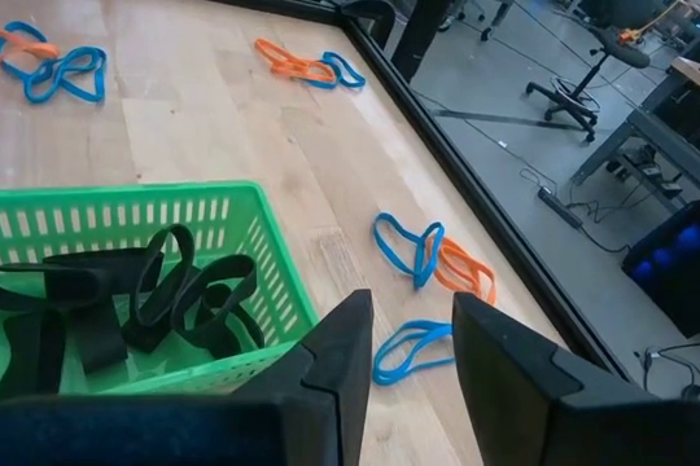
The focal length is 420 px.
(1) Counting everything to the gripper's right as seen by the camera, is the short orange stretch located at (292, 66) one of the things counted?
Solution: no
(2) If the gripper's lateral error is its position minus the short orange stretch's, with rightward positive in the camera view, is that error positive or negative?
Solution: positive
